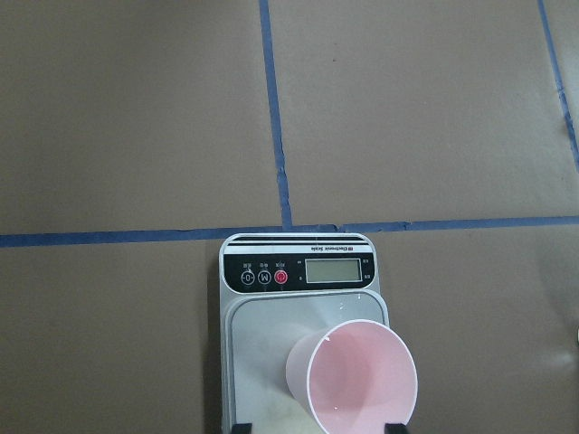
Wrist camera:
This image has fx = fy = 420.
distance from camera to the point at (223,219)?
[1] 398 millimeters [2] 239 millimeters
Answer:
[1]
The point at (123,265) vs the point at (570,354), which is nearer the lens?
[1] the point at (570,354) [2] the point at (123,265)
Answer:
[2]
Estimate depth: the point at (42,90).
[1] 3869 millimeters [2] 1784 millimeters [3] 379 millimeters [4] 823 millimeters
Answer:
[3]
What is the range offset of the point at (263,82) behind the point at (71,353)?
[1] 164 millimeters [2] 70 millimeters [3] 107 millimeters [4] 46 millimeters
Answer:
[3]
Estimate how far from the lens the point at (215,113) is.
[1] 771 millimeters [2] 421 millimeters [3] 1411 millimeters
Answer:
[2]
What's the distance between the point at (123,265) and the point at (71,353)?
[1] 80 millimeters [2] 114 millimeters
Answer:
[1]
